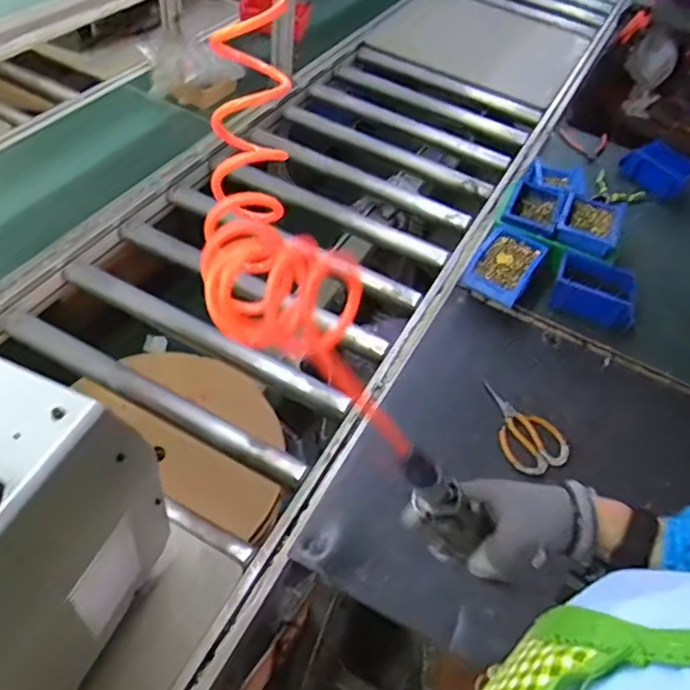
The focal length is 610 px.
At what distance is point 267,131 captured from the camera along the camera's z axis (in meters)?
1.453

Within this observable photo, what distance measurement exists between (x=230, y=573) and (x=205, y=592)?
0.125 ft

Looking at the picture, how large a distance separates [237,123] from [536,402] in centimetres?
99.4

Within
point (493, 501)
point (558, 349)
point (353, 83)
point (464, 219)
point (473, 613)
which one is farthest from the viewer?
point (353, 83)

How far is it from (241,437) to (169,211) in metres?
0.610

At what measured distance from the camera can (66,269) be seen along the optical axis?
111.6 cm

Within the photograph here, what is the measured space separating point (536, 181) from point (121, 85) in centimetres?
101.2

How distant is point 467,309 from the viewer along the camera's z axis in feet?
3.724

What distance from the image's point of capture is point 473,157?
1510mm

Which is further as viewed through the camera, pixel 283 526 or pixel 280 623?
pixel 280 623

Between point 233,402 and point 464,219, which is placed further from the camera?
point 464,219

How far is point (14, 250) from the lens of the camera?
1025 mm

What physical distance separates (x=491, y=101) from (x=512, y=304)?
0.835 meters

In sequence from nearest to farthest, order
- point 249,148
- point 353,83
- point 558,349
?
point 249,148 → point 558,349 → point 353,83

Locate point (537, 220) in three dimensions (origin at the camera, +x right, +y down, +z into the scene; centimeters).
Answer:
(37.9, -24.5, 119.3)

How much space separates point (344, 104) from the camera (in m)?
1.691

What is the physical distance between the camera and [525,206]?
125.1 cm

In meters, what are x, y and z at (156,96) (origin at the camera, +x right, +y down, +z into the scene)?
(-0.450, -0.592, 1.449)

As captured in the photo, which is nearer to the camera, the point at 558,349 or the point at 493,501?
the point at 493,501

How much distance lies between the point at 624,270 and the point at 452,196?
0.502 meters

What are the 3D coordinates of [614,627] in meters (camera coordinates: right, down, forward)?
(0.130, 0.136, 0.293)

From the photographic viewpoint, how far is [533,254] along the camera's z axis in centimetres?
114.8

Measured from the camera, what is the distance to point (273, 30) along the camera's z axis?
1.452 metres
